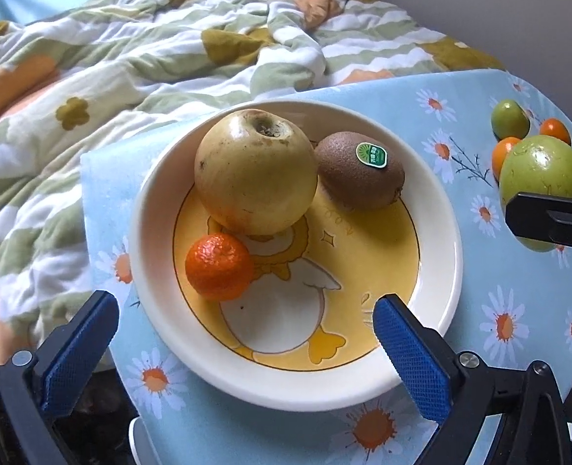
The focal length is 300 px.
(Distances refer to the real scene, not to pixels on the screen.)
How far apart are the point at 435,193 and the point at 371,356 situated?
11.4 centimetres

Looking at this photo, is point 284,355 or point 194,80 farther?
point 194,80

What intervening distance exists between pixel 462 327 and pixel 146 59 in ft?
2.126

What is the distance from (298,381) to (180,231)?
111 mm

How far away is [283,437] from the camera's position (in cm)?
14.2

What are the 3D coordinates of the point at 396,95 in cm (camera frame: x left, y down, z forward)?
(-12.3, -14.3, 28.8)

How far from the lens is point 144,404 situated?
0.133 meters

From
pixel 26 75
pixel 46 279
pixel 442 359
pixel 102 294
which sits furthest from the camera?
pixel 26 75

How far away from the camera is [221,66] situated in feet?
1.786

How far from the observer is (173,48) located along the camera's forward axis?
0.501 metres

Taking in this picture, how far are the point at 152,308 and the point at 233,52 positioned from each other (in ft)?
1.897

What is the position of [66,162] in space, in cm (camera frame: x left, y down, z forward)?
(37.4, -11.6, 41.2)

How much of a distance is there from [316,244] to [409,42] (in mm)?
780

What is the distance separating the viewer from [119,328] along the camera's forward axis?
154 mm

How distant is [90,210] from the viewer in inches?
7.25

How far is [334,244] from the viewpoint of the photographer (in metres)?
0.192

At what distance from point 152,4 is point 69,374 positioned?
0.975 m

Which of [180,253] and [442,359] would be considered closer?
[442,359]

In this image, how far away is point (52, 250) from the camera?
1.028 ft

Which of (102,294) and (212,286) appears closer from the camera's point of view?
(102,294)

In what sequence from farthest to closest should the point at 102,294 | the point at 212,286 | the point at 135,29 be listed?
1. the point at 135,29
2. the point at 212,286
3. the point at 102,294

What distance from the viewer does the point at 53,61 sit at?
443 millimetres

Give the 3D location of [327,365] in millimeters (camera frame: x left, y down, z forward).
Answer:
(-24, 74, 156)
